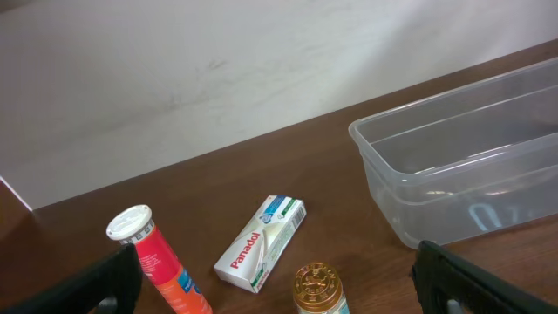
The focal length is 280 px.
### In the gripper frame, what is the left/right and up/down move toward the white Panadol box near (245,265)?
To center the white Panadol box near (245,265) on the tool axis, the gripper moves 1.4 in to the left and 6.0 in down.

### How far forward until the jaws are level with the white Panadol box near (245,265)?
The white Panadol box near (245,265) is 5.5 in ahead.

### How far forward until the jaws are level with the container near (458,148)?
The container near (458,148) is 10.0 in ahead.

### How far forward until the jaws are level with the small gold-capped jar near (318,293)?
The small gold-capped jar near (318,293) is 2.8 in ahead.

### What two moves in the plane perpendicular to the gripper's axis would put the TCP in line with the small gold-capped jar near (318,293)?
The in-plane displacement from the gripper axis to the small gold-capped jar near (318,293) amounts to 1.1 in to the right and 4.3 in down.

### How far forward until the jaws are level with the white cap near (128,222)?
The white cap near (128,222) is 3.5 in ahead.

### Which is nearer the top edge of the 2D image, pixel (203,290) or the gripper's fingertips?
The gripper's fingertips are nearer the top of the 2D image than pixel (203,290).

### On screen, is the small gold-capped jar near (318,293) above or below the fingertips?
The small gold-capped jar near (318,293) appears below the fingertips in the image.

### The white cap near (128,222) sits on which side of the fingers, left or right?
Left, I think.

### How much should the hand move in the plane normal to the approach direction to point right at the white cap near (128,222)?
The in-plane displacement from the gripper axis to the white cap near (128,222) amounts to 4.2 in to the left and 2.3 in down.

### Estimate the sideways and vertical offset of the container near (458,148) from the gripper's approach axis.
The sideways and vertical offset from the gripper's axis to the container near (458,148) is 8.9 in to the right and 2.9 in down.

